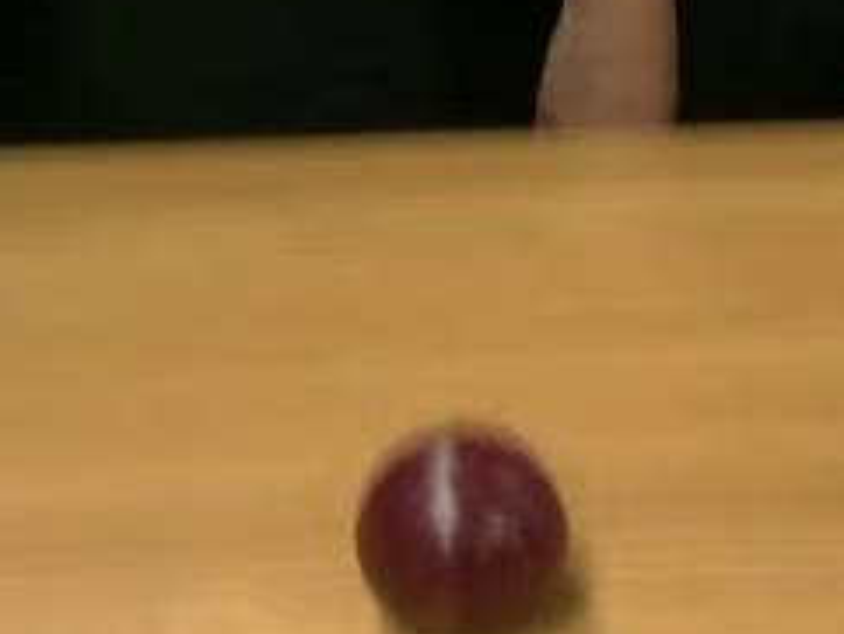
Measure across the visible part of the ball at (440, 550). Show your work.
Real size ≈ 5.2 cm
Opposite edges: (368, 587), (559, 491)
Size in pixels = √((559 - 368)² + (587 - 491)²) = 214 px
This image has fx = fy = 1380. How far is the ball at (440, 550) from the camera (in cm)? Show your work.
Distance from the camera = focal length · real size / size in pixels = 1380 · 5.2 / 214 = 33.5 cm
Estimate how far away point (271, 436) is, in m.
0.426
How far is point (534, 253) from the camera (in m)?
0.527
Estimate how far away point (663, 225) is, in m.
0.545
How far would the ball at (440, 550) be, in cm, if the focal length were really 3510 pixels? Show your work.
Distance from the camera = focal length · real size / size in pixels = 3510 · 5.2 / 214 = 85.3 cm
